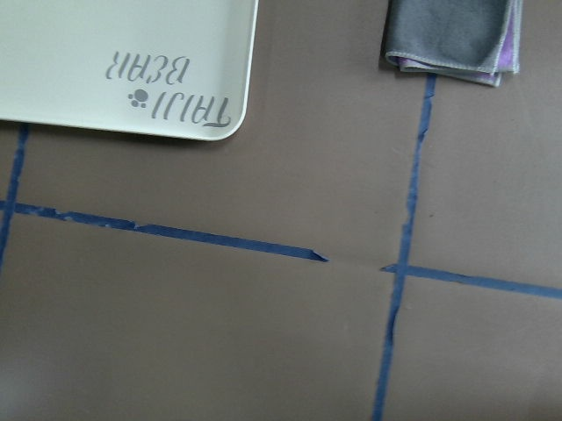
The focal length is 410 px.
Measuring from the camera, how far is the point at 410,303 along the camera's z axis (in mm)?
404

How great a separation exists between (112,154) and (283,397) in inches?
11.56

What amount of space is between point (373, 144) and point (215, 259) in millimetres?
197

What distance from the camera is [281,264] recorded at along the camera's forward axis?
1.324ft

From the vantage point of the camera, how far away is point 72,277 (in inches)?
15.72

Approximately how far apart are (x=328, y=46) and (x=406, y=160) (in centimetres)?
14.1

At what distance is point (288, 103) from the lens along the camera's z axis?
413mm

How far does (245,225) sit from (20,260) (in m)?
0.224

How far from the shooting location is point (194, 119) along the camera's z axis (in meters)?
0.409

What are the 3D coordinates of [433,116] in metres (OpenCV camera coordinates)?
(0.155, -0.095, 0.415)

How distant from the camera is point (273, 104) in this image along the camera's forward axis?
0.413m

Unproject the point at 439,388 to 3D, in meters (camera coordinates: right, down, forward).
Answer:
(0.155, 0.177, 0.399)

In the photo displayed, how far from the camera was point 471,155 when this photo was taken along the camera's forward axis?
41.3 centimetres

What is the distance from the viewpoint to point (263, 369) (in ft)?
1.303

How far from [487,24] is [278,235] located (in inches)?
11.79

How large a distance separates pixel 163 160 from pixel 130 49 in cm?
11.9

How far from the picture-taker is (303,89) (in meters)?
0.414

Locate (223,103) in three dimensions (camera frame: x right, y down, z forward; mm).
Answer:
(-59, -107, 411)
